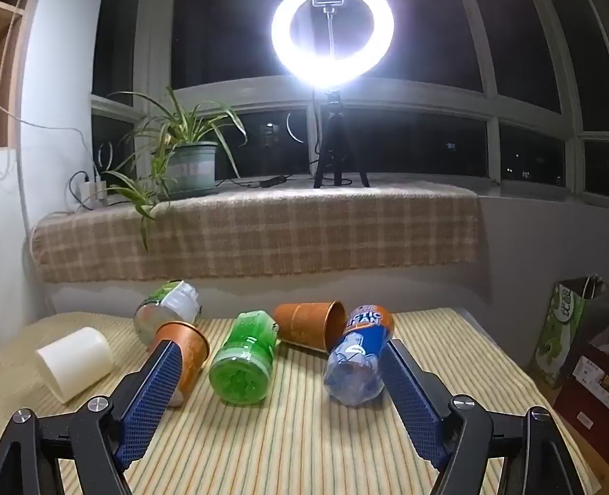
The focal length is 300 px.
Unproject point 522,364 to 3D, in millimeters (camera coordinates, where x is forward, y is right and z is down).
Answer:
(582, 586, 294)

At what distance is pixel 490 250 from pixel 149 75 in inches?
54.14

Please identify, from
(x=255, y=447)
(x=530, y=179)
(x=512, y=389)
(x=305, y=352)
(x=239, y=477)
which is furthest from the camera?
(x=530, y=179)

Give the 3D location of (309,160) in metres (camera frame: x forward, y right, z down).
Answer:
(1.190, 0.025, -0.361)

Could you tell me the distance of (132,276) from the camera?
18.97 inches

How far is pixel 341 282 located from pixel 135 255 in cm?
37.1

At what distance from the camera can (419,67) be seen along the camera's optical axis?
1106 mm

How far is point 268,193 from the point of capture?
483mm

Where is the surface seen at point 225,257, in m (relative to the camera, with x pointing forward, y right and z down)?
(0.478, -0.130, 0.016)

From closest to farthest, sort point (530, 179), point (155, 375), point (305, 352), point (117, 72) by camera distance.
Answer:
point (155, 375) → point (305, 352) → point (117, 72) → point (530, 179)

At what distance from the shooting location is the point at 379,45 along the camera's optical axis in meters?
0.451

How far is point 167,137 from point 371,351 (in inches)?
19.69

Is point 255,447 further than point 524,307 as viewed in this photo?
No

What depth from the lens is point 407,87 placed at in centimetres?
111.4

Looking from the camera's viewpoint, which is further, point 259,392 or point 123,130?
point 123,130

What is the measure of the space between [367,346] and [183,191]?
1.530 ft

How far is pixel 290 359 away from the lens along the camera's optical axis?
36.1cm

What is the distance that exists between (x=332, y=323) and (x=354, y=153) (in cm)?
33.3

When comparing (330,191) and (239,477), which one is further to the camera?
(330,191)

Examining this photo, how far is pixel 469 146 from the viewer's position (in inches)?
47.12

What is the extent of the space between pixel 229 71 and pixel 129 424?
1316mm

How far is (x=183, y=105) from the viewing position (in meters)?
1.070

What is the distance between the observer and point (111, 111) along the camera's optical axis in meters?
0.790
